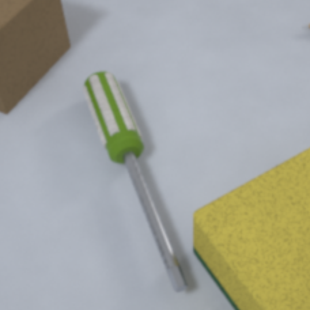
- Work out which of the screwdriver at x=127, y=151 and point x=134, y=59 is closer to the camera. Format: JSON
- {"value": "screwdriver at x=127, y=151"}
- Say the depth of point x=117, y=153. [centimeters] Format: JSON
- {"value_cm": 30.7}
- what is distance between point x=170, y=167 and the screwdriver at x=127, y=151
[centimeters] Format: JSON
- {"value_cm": 2.7}
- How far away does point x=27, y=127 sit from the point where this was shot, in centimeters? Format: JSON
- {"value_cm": 34.3}
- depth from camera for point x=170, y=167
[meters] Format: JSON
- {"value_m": 0.318}
